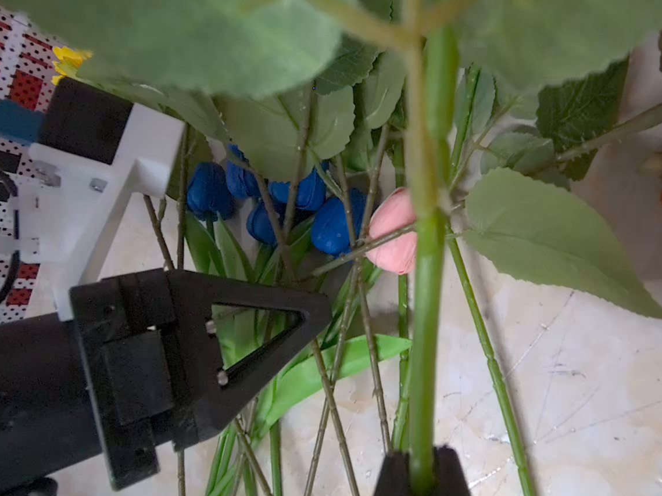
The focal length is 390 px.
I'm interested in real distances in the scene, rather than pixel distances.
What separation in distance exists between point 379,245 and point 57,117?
0.140 meters

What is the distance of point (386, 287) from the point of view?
237 mm

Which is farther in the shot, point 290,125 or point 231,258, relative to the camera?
point 231,258

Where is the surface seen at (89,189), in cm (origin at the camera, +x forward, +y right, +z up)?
(18.7, -9.5, 2.2)

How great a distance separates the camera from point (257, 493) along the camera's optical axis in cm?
27.5

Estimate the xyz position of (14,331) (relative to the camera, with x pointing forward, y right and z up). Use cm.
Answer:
(16.9, -11.0, -2.9)

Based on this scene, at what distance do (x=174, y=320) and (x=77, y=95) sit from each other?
0.093 m

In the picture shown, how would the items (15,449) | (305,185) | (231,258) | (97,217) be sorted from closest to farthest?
(15,449)
(97,217)
(305,185)
(231,258)

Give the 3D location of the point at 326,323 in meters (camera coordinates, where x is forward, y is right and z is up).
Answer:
(0.221, 0.000, -0.039)

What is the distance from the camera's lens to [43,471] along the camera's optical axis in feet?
0.545

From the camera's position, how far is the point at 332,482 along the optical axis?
0.242 metres

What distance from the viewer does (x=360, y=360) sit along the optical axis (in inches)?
8.50

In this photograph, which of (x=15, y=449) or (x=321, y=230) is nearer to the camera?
(x=15, y=449)

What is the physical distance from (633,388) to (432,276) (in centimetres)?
16.0

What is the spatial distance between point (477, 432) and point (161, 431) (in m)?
0.145

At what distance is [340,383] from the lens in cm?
24.8

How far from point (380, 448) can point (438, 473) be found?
162mm

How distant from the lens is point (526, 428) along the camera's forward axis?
0.179m

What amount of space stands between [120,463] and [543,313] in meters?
0.185

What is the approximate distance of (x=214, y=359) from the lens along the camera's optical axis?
0.182m

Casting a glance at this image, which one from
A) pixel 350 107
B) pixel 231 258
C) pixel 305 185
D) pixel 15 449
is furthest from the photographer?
pixel 231 258

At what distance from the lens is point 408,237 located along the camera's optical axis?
0.653 feet

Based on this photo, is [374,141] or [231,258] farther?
[231,258]
